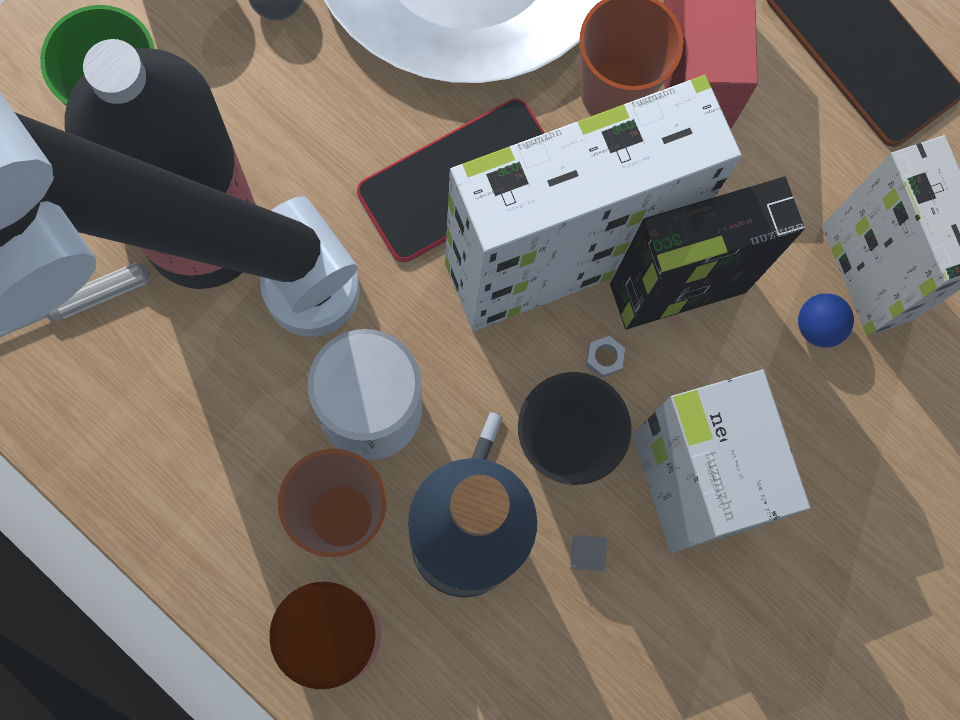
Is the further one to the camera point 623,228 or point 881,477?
point 881,477

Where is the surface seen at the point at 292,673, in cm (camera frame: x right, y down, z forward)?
(-11.6, 19.3, 88.2)

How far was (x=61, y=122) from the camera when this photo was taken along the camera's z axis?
1.072 m

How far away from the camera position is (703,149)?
2.800 ft

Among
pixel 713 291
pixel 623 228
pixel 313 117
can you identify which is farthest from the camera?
pixel 313 117

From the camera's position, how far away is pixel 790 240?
36.26 inches

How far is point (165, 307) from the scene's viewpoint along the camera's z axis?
104.8cm

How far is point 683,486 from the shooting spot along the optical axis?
3.005 feet

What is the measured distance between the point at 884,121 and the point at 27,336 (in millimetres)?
659

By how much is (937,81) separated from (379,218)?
1.443ft

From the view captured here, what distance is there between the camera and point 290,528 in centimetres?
91.7

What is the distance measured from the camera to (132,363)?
3.408 feet

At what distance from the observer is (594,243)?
92.8 cm

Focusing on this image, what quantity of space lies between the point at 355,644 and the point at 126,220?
0.344m

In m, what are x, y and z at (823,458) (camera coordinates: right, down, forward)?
(0.251, 0.072, 1.044)

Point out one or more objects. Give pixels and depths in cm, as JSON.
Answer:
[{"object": "box", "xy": [579, 198], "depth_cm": 84.5}]

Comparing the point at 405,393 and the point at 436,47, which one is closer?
the point at 405,393

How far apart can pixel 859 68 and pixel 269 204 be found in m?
0.461
